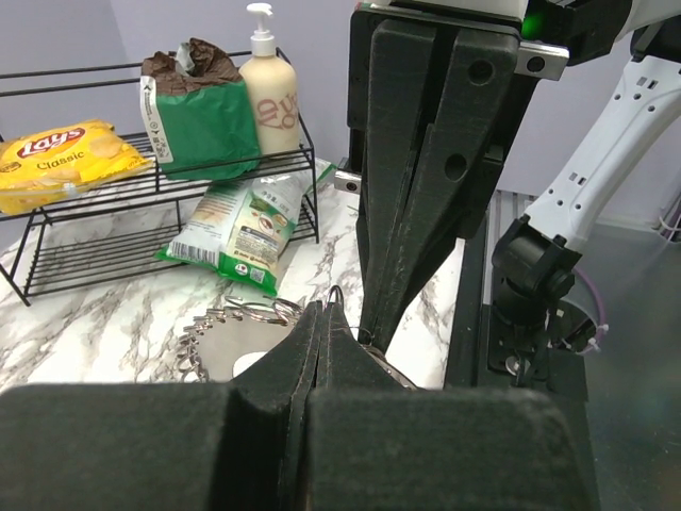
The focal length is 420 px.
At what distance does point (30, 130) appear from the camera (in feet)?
2.203

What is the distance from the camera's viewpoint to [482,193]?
188mm

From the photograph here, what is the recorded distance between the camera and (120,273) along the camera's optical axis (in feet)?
2.052

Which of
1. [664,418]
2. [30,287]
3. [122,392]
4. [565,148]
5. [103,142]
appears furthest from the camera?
[565,148]

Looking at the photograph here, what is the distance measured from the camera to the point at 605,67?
24.30 inches

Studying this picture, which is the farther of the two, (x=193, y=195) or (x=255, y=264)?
(x=193, y=195)

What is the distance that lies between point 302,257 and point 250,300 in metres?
0.114

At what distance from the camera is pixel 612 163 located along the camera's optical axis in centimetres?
41.6

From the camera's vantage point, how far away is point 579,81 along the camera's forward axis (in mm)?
638

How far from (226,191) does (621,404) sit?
56.6 cm

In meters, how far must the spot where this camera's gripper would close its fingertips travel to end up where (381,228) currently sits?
0.039

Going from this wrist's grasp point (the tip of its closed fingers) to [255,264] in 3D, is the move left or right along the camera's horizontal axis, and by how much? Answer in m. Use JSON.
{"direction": "left", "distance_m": 0.114}

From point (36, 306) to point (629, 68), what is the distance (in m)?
0.771

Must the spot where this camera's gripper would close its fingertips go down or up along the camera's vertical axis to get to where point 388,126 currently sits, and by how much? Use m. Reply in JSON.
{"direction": "up", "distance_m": 0.068}

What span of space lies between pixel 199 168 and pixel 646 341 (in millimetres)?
622

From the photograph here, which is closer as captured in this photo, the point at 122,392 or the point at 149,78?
the point at 122,392

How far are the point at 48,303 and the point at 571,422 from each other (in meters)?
0.688

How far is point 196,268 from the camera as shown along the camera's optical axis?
0.636 metres

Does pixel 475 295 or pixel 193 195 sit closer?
pixel 475 295

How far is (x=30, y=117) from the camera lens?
668 millimetres

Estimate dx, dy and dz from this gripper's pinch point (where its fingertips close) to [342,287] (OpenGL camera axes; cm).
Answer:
(0.4, -2.1, -45.6)

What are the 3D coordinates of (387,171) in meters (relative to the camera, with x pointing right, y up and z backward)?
(0.017, 0.034, -0.158)

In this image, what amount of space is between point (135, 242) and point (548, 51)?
26.65 inches

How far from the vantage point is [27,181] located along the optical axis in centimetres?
48.2

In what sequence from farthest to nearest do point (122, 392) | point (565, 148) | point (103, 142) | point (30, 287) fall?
point (565, 148)
point (30, 287)
point (103, 142)
point (122, 392)

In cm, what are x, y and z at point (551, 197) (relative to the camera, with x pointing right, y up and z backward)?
(23.0, 7.0, -45.8)

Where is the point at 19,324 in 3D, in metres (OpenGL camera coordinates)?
(-0.435, -0.085, -0.553)
